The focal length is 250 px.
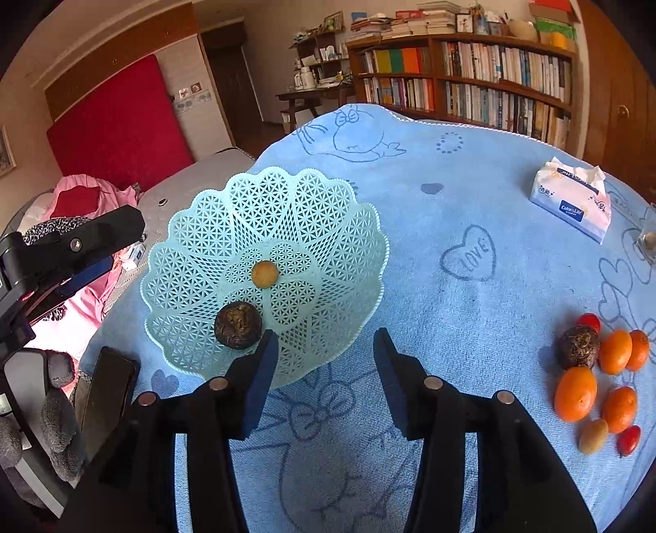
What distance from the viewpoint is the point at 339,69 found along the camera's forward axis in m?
1.89

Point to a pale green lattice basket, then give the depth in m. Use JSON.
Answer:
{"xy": [230, 213], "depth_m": 0.256}

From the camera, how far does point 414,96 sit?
129.4cm

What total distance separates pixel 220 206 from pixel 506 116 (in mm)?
1376

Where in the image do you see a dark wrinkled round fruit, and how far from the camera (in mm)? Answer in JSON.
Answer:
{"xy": [238, 325], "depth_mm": 185}

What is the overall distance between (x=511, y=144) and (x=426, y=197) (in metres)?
0.26

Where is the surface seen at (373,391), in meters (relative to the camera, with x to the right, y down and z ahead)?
(0.033, 0.083, 0.158)

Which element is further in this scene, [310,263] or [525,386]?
[310,263]

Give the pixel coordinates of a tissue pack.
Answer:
[572,198]

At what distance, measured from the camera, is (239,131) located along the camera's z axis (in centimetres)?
425.8

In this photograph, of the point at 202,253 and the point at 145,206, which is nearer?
the point at 202,253

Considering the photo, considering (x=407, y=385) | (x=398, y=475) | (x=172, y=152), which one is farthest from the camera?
(x=172, y=152)

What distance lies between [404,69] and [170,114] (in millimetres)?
2649

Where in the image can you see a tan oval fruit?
(593, 436)

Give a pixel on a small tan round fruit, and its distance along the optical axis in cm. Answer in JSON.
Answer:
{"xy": [265, 274], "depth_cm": 22.4}

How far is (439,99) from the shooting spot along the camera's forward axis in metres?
1.12

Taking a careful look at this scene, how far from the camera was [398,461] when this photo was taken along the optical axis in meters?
0.12

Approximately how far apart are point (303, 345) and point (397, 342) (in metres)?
0.07

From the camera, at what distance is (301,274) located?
23.7cm

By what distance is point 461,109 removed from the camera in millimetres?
1064

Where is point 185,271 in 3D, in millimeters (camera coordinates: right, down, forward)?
(-139, 1, 224)

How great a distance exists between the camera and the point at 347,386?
0.16m
